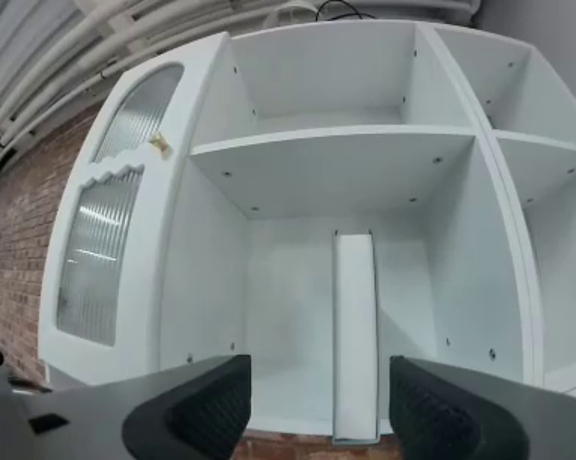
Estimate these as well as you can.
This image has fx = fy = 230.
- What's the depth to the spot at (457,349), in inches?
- 10.4 in
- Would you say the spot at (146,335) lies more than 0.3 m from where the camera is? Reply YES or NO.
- NO
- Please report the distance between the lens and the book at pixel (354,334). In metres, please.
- 0.149 m
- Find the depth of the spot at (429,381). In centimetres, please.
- 5.7 cm
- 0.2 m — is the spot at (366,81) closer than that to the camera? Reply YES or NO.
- NO
